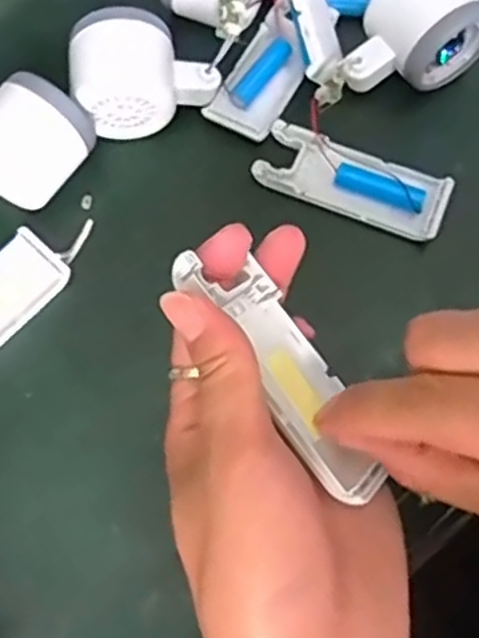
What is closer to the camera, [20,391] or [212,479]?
[212,479]

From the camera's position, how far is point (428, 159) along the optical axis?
438 millimetres

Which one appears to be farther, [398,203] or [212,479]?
[398,203]

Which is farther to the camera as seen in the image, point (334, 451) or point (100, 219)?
point (100, 219)

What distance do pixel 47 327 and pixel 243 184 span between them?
13.3 centimetres

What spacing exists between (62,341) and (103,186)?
9.2cm

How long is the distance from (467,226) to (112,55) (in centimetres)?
21.7

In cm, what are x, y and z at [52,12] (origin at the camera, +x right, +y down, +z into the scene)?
(-11.9, -19.4, 46.7)

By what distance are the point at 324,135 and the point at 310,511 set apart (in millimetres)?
248

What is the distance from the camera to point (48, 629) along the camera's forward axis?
0.361 meters

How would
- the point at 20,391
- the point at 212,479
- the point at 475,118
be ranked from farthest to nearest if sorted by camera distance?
the point at 475,118 > the point at 20,391 > the point at 212,479

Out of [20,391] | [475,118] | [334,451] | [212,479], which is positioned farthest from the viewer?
[475,118]

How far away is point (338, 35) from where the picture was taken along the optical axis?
456 mm

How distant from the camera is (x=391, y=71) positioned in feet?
1.434

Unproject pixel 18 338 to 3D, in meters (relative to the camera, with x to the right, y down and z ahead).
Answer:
(-0.115, 0.010, 0.398)

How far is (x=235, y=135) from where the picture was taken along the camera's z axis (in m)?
0.436

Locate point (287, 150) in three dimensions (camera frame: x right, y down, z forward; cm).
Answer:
(2.8, -9.7, 43.5)

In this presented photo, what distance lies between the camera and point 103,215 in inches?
16.62

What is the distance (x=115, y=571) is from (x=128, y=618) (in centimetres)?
2.1

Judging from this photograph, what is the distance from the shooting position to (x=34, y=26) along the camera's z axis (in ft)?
1.520

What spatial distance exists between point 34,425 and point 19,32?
24.5 centimetres

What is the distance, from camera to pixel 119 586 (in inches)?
14.65

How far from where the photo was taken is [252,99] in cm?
44.7
